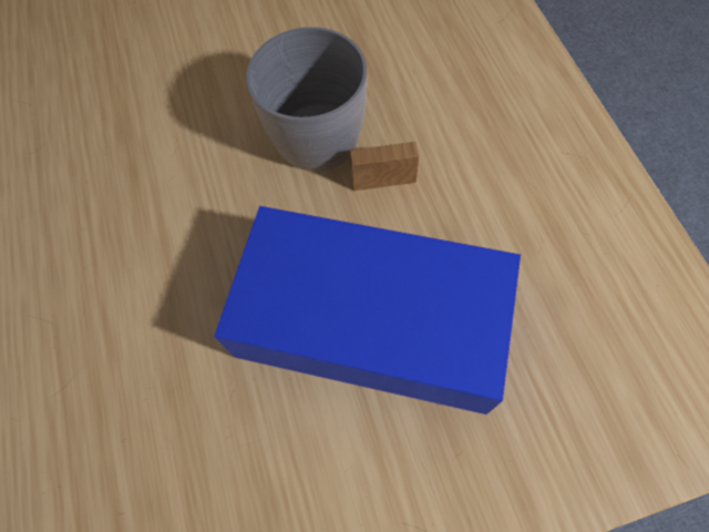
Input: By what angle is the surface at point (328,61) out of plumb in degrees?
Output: 5°
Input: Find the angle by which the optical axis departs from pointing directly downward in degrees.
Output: 24°
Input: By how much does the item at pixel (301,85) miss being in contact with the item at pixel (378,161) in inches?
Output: 0.4 in
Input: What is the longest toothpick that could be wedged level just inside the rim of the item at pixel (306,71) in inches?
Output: 4.1 in
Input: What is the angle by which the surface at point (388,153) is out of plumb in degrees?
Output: 89°
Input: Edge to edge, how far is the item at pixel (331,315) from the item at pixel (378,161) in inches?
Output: 2.8 in
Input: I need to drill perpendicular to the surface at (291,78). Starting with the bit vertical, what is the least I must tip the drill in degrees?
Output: 83°
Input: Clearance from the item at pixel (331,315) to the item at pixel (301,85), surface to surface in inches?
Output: 2.9 in
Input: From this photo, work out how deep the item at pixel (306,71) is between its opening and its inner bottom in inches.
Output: 3.7 in
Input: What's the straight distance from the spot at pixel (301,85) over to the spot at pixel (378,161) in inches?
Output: 5.4 in
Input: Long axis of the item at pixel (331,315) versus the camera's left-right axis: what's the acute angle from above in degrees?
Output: 13°
